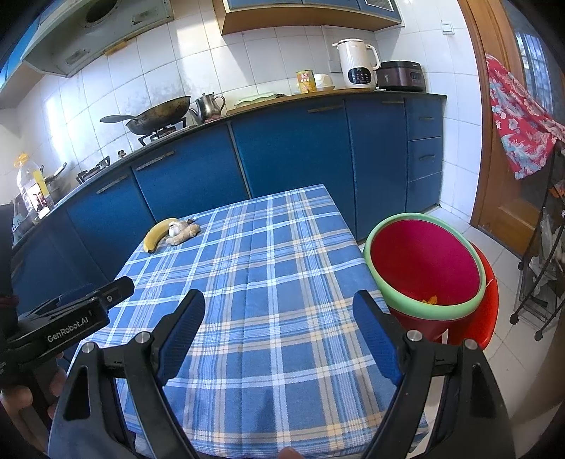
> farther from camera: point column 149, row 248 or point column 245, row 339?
Point column 149, row 248 lies farther out.
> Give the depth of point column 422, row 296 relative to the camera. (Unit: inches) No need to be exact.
About 18 inches.
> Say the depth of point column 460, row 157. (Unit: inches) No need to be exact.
The camera is 37 inches from point column 460, row 157.
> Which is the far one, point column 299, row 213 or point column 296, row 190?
Point column 296, row 190, by depth.
